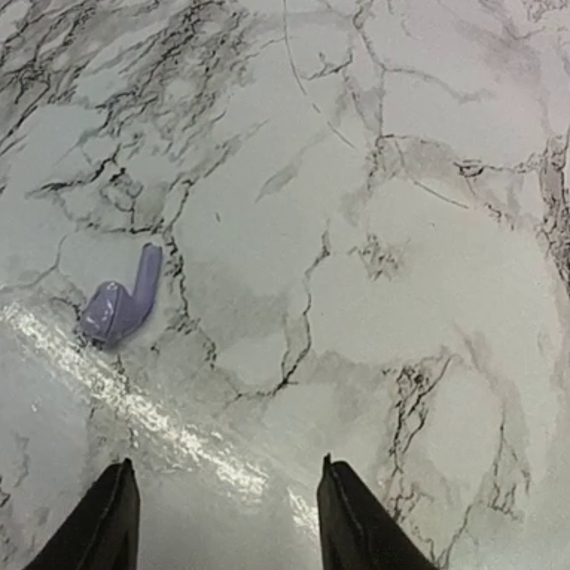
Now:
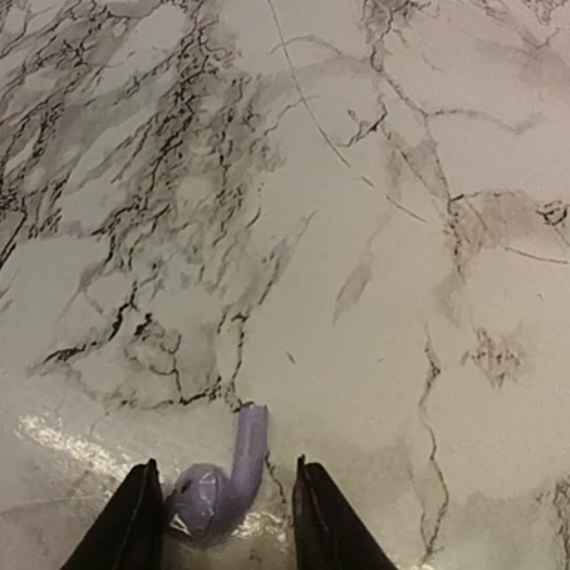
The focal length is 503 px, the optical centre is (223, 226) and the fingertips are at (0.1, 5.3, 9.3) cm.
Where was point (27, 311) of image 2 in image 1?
[35, 154]
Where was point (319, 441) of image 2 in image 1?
[222, 278]
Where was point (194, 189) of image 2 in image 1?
[179, 88]
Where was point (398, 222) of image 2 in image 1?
[330, 142]
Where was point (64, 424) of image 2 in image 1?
[44, 234]
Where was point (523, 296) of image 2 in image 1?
[417, 221]
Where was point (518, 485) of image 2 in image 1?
[370, 356]
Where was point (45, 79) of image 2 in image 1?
out of view
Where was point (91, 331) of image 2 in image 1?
[79, 173]
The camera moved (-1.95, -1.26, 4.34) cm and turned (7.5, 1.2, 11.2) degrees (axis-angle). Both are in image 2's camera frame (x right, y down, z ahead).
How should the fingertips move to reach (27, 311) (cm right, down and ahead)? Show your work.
In image 1: (35, 154)
Lens distortion: too large to triangulate
Estimated depth: about 12.5 cm
Right of the camera: about -5.2 cm
Down from the camera: about 2.3 cm
From the fingertips = (right, down, depth) - fingertips = (-5.2, 2.3, 12.5) - (0.1, 5.3, 9.3) = (-5.3, -3.0, 3.2) cm
Between the fingers? no
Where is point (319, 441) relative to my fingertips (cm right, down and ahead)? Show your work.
In image 1: (222, 278)
Lens distortion: too large to triangulate
Estimated depth: about 10.3 cm
Right of the camera: about 2.1 cm
Down from the camera: about 4.7 cm
From the fingertips = (right, down, depth) - fingertips = (2.1, 4.7, 10.3) - (0.1, 5.3, 9.3) = (2.0, -0.6, 1.0) cm
Between the fingers? maybe
